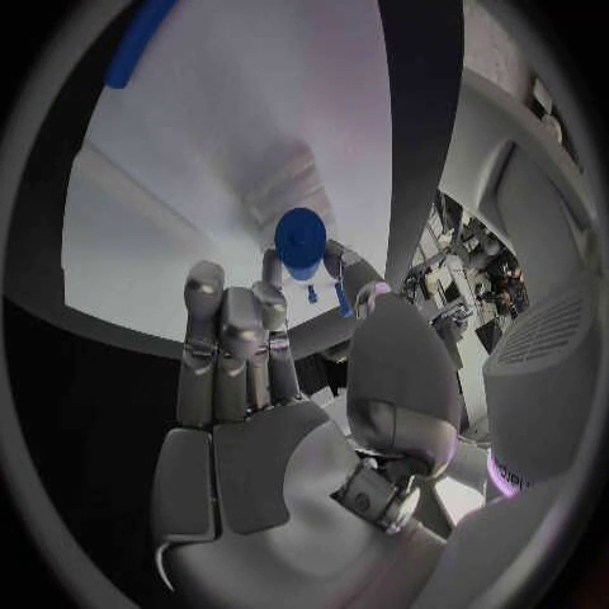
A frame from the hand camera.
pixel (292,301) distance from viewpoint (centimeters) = 26.6
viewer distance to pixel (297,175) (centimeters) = 10.3
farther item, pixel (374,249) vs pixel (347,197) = pixel (374,249)
